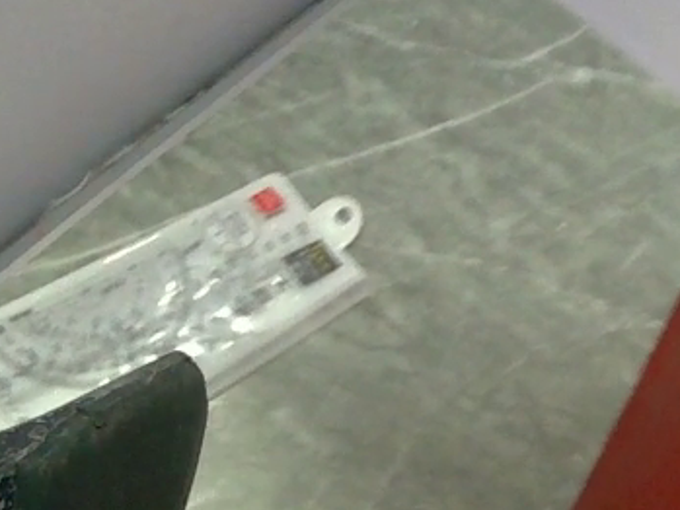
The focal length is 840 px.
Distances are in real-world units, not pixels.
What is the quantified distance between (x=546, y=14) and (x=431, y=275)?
0.229m

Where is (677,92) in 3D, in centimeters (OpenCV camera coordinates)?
(23.1, -11.2, 55.1)

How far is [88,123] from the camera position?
1.393 ft

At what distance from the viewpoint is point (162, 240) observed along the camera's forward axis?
1.368 ft

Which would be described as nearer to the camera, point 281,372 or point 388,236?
point 281,372

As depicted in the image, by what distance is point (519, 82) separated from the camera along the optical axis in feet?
1.711

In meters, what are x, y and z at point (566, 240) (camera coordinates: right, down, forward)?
(0.130, -0.008, 0.471)

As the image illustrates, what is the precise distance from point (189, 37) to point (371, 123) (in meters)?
0.105

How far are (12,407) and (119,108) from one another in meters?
0.153

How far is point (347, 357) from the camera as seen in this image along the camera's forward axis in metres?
0.410

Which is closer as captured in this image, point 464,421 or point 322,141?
point 464,421

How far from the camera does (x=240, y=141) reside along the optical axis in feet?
1.497

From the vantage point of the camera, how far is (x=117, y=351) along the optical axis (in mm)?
387

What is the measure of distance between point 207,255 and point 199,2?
0.421 feet

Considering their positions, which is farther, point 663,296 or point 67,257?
point 663,296

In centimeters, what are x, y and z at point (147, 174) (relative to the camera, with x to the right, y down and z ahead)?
(-9.3, -4.0, 43.7)

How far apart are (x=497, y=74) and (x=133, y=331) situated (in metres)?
0.272

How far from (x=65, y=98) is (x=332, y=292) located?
148 mm

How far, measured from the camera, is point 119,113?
0.437 metres

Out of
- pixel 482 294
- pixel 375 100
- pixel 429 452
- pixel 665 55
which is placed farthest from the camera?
pixel 665 55

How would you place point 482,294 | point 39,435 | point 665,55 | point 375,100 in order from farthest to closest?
point 665,55
point 375,100
point 482,294
point 39,435

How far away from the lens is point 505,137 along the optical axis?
0.497 m

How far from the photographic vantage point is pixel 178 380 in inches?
5.52
